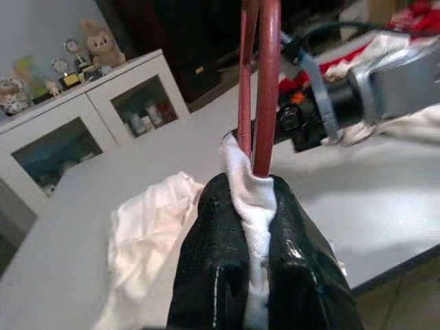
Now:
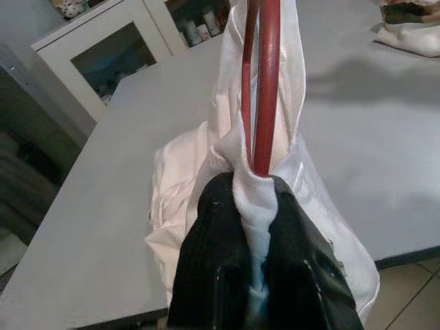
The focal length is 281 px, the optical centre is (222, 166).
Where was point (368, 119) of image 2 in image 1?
hidden
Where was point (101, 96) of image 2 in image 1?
[42, 187]
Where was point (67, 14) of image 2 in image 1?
[10, 111]
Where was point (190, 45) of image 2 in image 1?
[135, 134]
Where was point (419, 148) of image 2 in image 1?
[325, 211]
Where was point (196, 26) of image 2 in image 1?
[140, 118]
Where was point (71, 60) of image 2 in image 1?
[12, 154]
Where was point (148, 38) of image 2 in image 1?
[94, 130]
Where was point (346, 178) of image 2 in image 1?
hidden
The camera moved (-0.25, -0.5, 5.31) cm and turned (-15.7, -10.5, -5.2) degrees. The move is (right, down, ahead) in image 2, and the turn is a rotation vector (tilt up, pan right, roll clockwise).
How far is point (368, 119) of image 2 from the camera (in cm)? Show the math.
In image 1: hidden, so can't triangulate
Depth: about 31.9 cm
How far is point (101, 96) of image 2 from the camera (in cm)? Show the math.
In image 1: (42, 187)
Lens distortion: small
Corrected for the turn = (42, 187) rotated by (15.7, 10.5, 5.2) degrees = (107, 98)
Shift in x = 107 - 101 = 6 px, too small to triangulate
Depth: about 97.9 cm
